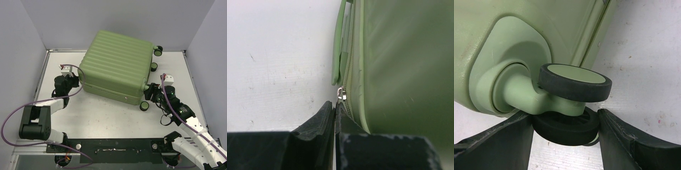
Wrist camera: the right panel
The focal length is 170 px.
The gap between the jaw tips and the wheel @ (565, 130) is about 4.8 cm.
